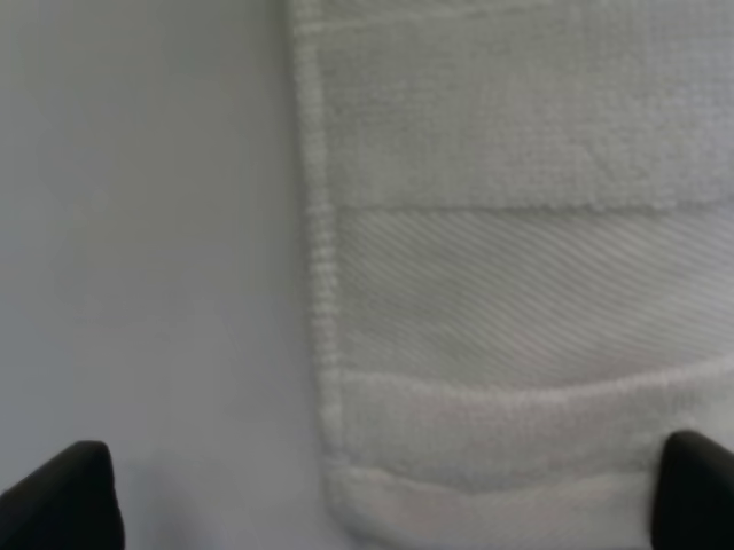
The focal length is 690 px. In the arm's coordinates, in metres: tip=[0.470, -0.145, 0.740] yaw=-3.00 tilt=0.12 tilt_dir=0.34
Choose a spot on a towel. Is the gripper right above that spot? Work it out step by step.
Towel: at (518, 160)
Where the gripper would land: (395, 426)
Gap right in the image ≈ 0.019 m
Gap up in the image ≈ 0.049 m
Image right, in the arm's axes = (cos(yaw), sin(yaw)) = (cos(-3.00), sin(-3.00)) = (-0.990, -0.141)
Image up, in the arm's axes = (-sin(yaw), cos(yaw)) = (0.141, -0.990)
Move = gap right · image right + gap up · image up = 0.019 · (-0.990, -0.141) + 0.049 · (0.141, -0.990) = (-0.012, -0.051) m
Target = tip + move = (0.470, -0.145) + (-0.012, -0.051) = (0.458, -0.196) m
Length of the move = √((-0.012)² + (-0.051)²) = 0.052 m
Lined up (within 0.02 m)? 0.052 ≥ 0.02, so no
